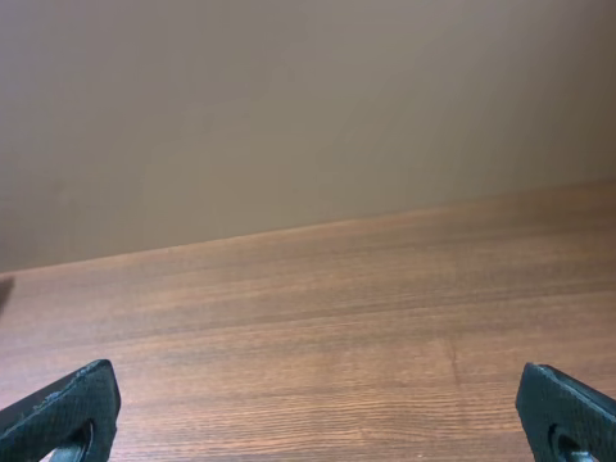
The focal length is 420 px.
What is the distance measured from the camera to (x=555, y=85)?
0.515m

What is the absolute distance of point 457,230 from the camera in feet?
1.727

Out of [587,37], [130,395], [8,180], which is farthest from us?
[8,180]

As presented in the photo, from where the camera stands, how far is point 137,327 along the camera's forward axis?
48.3cm

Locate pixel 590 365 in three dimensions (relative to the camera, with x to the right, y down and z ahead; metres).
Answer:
(0.213, 0.101, 0.301)

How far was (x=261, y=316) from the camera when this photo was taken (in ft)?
1.479

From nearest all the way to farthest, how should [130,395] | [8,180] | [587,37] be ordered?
[130,395] → [587,37] → [8,180]

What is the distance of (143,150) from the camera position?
60.4 centimetres

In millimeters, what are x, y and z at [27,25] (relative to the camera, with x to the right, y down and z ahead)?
(-349, -257, 531)

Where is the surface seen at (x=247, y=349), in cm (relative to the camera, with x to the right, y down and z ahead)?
(-5.8, 11.5, 40.7)

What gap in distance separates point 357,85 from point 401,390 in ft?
1.247

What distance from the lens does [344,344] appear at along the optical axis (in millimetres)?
382

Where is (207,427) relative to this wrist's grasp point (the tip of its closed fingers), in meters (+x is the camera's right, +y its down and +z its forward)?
(-0.084, 0.121, 0.237)

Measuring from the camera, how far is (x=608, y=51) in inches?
19.33

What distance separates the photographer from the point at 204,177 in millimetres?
618

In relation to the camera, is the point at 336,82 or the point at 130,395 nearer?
the point at 130,395

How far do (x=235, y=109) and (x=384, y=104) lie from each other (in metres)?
0.199

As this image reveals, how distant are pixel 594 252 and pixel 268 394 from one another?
1.187 feet

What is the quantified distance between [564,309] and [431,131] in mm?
293

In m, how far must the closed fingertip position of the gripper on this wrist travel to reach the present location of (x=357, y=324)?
0.318

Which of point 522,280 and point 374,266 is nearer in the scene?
point 522,280

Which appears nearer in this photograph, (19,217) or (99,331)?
(99,331)

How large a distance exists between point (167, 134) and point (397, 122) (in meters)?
0.318

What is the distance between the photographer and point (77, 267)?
26.75 inches

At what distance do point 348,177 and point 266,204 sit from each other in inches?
5.13

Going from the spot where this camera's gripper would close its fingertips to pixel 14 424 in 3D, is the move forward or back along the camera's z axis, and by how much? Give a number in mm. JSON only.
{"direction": "back", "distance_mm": 28}

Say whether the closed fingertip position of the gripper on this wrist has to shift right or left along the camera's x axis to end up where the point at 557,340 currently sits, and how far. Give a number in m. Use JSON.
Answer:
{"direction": "right", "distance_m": 0.200}
